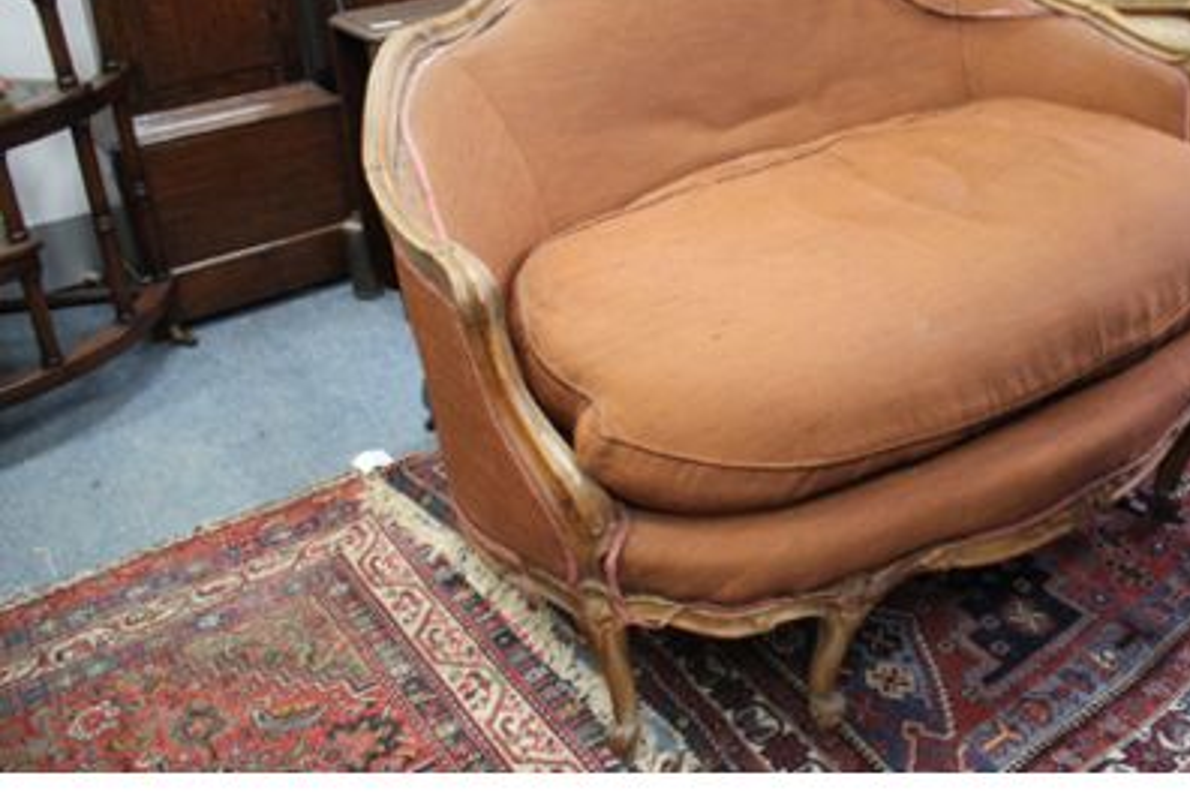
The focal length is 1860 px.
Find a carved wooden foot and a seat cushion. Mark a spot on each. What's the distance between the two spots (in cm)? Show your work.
Carved wooden foot: pixel (614, 675), depth ≈ 218.9 cm
Seat cushion: pixel (872, 299), depth ≈ 217.6 cm
Difference across the image ≈ 53.5 cm
Depth difference = 218.9 - 217.6 = 1.3 cm
Total distance = √(difference across the image² + depth difference²) = √(53.5² + 1.3²) = 53.5 cm
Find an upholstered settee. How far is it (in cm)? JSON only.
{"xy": [797, 263], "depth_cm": 225.8}
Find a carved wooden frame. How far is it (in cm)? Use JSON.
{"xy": [545, 437], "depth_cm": 206.7}
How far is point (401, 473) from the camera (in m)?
2.799
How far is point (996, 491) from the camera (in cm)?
221.3
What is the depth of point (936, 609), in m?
2.484
